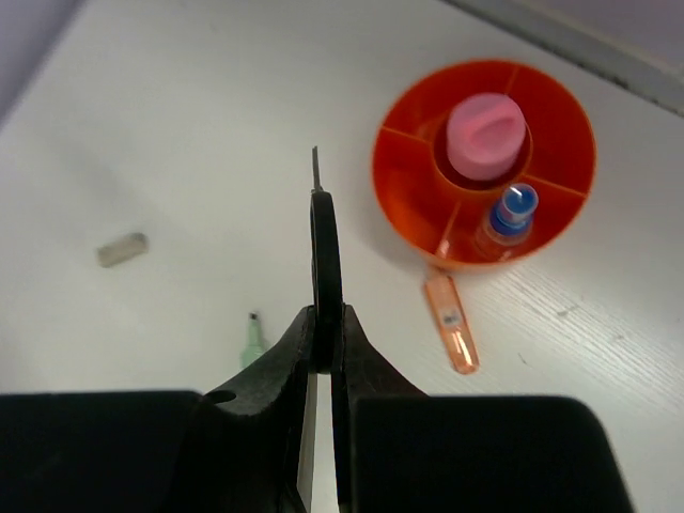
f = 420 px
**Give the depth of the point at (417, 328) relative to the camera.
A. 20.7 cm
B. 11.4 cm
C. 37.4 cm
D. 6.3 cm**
C

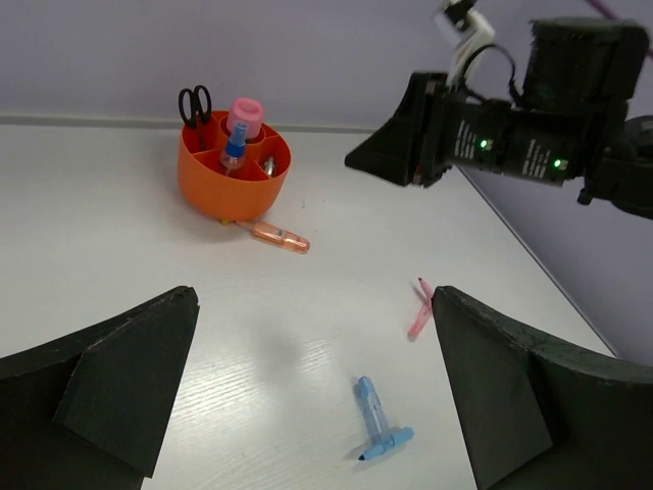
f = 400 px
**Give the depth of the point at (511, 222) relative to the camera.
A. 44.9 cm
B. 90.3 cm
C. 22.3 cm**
B

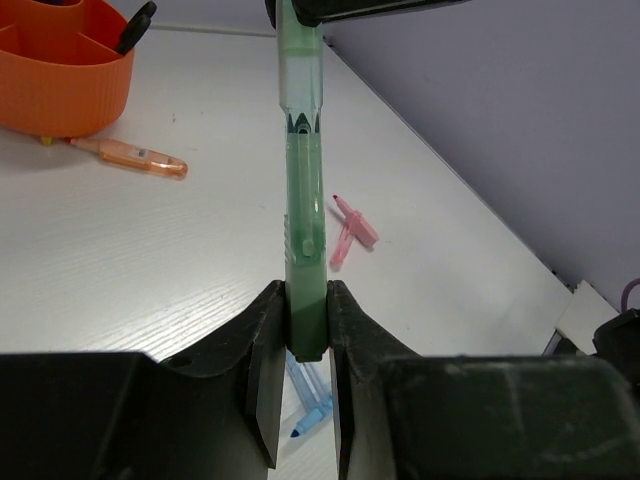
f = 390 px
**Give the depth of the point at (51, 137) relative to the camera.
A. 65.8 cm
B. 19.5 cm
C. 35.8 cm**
C

